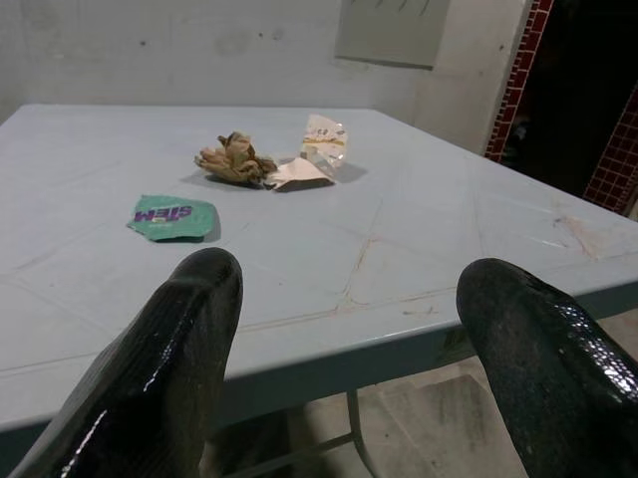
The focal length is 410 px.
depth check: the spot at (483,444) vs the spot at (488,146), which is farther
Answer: the spot at (488,146)
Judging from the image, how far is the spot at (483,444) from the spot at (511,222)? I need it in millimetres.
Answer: 769 millimetres
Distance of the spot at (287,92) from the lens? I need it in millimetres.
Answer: 933 millimetres
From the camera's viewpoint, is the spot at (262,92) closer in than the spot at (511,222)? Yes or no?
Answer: no
